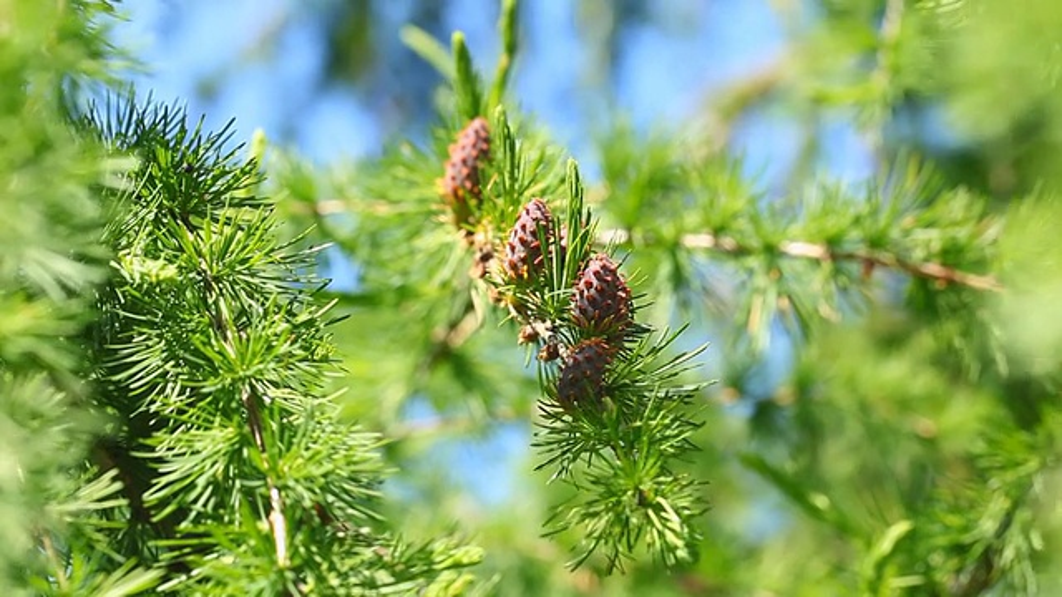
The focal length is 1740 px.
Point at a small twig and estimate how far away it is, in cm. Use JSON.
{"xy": [830, 254], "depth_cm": 57.2}
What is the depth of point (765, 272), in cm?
57.5
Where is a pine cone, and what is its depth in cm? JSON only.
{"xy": [467, 169], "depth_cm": 47.6}
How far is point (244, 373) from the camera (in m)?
0.396
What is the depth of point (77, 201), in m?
0.372
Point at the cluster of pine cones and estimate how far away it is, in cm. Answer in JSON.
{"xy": [528, 271], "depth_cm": 40.8}
